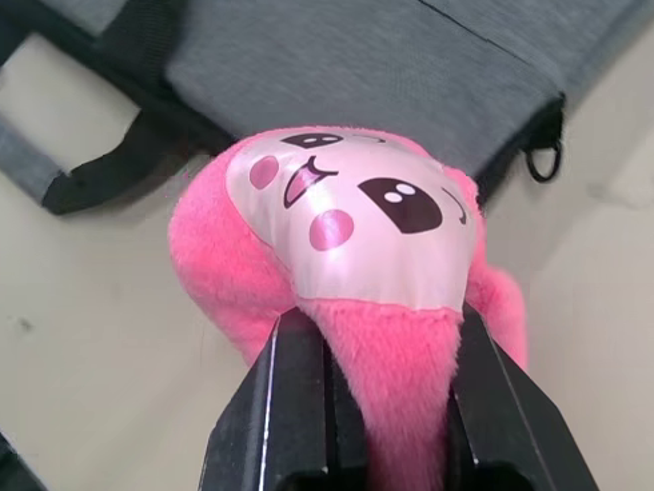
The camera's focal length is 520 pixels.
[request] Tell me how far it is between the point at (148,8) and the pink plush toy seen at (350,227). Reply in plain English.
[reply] 7.2 inches or so.
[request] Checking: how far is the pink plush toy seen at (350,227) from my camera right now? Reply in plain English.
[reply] 2.6 inches or so.
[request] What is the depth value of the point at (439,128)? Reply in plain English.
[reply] About 6.3 inches.
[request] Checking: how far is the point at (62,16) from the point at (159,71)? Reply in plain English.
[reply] Roughly 2.4 inches in a straight line.
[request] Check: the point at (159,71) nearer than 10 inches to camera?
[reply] yes
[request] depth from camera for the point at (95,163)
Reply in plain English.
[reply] The depth is 8.1 inches.
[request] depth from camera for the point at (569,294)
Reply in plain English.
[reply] The camera is 6.5 inches from the point at (569,294).
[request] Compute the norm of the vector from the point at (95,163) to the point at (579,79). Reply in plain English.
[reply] approx 7.0 inches
